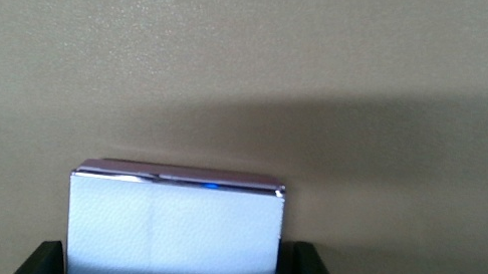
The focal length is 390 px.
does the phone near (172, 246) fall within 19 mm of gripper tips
No.
